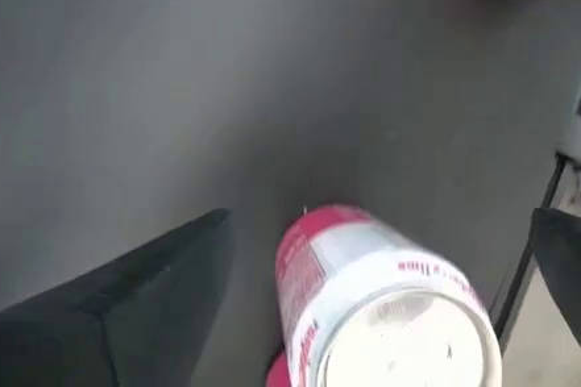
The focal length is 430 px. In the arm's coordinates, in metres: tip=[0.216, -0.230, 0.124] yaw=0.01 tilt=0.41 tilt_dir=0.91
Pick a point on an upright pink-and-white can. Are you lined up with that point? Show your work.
Upright pink-and-white can: pixel (359, 300)
Going straight down, the gripper lands at: (301, 182)
Gap right in the picture: about -0.002 m
Gap up in the picture: about -0.024 m
Picture right, in the arm's axes = (cos(yaw), sin(yaw)) = (cos(0.01), sin(0.01)) = (1.000, 0.010)
Picture up, in the arm's axes = (-sin(yaw), cos(yaw)) = (-0.010, 1.000)
Move = gap right * picture right + gap up * picture up = -0.002 * (1.000, 0.010) + (-0.024) * (-0.010, 1.000) = (-0.002, -0.024) m
Goal = tip + move = (0.216, -0.230) + (-0.002, -0.024) = (0.214, -0.254) m
Length of the move = sqrt((-0.002)^2 + (-0.024)^2) = 0.024 m
Lined up (within 0.02 m)? 0.024 >= 0.02, so no
